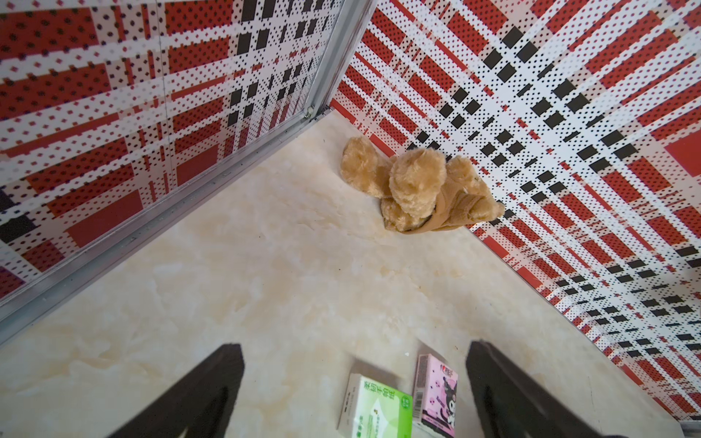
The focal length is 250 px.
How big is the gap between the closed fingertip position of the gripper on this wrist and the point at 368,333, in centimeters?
25.2

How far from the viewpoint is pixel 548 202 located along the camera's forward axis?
0.50 metres

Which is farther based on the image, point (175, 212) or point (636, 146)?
point (636, 146)

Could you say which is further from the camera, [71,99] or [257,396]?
[257,396]

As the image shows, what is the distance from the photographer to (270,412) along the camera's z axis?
0.24 m

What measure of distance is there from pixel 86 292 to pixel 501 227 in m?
0.69

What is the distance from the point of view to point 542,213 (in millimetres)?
518

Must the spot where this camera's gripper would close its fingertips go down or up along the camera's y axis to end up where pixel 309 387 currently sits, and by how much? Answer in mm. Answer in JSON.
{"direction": "down", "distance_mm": 124}

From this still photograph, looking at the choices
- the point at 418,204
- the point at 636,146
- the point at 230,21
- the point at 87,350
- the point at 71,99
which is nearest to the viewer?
the point at 71,99

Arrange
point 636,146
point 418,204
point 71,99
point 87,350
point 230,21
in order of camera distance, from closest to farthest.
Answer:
point 71,99 → point 87,350 → point 230,21 → point 418,204 → point 636,146

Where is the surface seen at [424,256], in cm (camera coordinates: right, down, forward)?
(13.1, 7.0, 45.2)

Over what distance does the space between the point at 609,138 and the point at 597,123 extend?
0.03 meters

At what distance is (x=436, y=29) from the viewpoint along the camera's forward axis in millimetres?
409

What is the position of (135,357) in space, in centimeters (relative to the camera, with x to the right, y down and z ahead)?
(-18.9, 11.5, 21.3)

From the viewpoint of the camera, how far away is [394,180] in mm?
301

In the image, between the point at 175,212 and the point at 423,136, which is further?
the point at 423,136

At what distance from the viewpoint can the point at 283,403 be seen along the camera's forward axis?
0.811 feet

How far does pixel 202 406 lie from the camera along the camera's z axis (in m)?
0.08

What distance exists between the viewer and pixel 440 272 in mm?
451

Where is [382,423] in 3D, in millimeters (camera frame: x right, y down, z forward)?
(30, 203, 256)

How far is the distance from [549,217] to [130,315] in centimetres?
68.9

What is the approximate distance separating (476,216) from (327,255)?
22.6 cm

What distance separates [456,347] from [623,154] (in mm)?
403

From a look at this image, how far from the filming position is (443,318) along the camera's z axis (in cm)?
40.1

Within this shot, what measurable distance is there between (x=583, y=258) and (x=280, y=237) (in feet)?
2.10

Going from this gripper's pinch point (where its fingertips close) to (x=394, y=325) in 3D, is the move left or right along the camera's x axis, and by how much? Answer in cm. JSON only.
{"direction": "right", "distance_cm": 5.8}

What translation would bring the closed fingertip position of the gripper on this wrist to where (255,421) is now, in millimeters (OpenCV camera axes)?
(-92, 130, 135)
